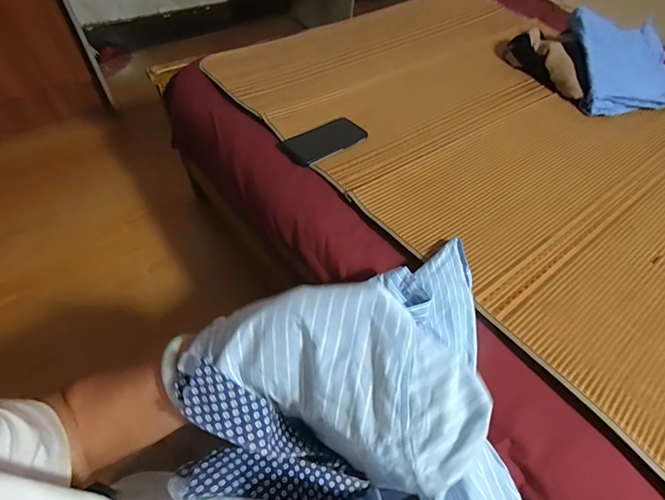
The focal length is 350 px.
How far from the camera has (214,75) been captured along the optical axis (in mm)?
774

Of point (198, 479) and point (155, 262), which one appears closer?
point (198, 479)

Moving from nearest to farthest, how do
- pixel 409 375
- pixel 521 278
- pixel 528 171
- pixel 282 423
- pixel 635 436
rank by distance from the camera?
1. pixel 409 375
2. pixel 282 423
3. pixel 635 436
4. pixel 521 278
5. pixel 528 171

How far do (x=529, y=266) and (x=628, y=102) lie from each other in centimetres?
58.2

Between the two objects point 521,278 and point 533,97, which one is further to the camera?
point 533,97

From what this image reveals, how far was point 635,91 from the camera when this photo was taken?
790 millimetres

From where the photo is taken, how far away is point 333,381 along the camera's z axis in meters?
0.25

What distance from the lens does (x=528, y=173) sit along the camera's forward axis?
65.7cm

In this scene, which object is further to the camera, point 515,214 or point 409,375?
point 515,214

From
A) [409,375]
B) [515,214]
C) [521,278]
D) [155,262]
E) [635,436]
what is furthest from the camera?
[155,262]

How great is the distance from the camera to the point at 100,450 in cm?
31.8

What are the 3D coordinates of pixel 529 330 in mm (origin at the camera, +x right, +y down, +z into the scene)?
(252, 103, 453)

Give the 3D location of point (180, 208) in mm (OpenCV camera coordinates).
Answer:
(-535, -147, 1248)

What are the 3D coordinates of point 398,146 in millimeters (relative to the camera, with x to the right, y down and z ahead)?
(124, -194, 670)

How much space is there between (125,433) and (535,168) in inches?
28.92

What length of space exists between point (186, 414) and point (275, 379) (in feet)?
0.24

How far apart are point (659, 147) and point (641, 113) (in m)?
0.12

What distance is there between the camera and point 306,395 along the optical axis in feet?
0.88

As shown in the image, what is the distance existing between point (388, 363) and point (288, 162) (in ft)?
1.52

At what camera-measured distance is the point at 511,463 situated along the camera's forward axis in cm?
38.9

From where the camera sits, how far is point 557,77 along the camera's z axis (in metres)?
0.81

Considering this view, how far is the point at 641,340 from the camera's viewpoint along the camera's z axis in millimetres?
471

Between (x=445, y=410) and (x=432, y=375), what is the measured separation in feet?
0.07
